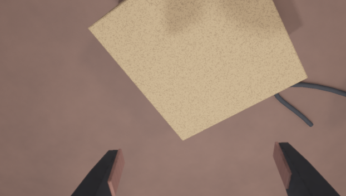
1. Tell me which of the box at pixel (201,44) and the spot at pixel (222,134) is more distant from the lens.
The spot at pixel (222,134).
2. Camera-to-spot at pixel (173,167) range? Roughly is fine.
About 38 cm.
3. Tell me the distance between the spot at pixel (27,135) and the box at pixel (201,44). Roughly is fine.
About 29 cm.
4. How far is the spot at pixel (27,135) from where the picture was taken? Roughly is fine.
About 37 cm.
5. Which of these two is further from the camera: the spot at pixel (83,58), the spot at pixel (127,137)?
The spot at pixel (127,137).
